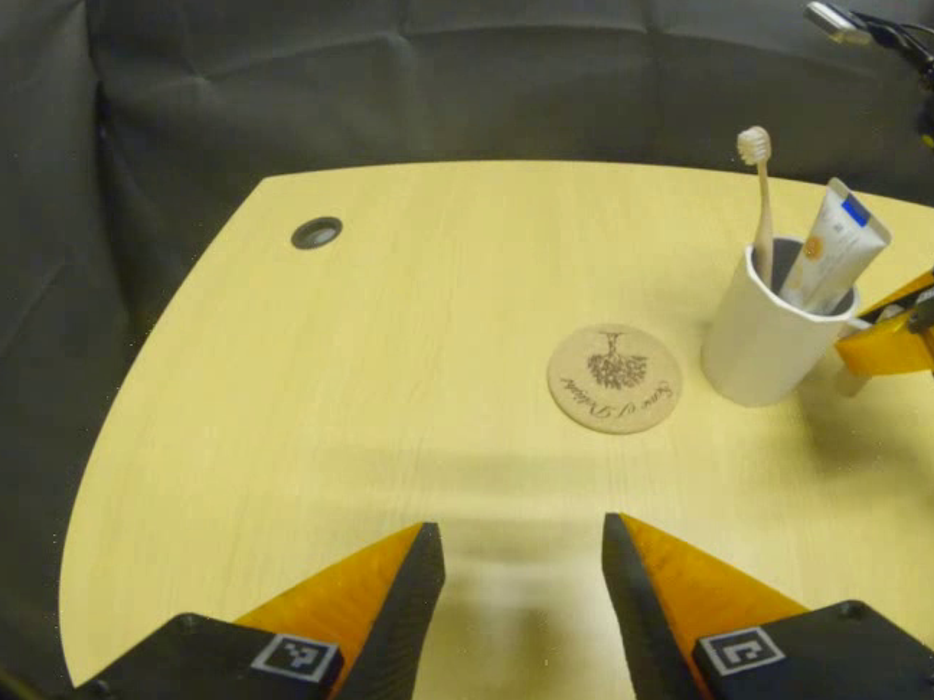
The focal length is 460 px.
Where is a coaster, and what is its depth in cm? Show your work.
Position in the image: (616, 379)
Edge pixels: (546, 379), (681, 379)
Size in pixels = 681 - 546 = 135 px
True size ≈ 10.5 cm
Distance from the camera = focal length · true size / size in pixels = 460 · 10.5 / 135 = 35.8 cm
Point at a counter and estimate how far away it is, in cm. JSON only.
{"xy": [330, 409], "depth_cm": 33.7}
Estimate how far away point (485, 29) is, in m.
0.439
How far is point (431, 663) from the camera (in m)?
0.204
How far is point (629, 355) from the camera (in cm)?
35.4
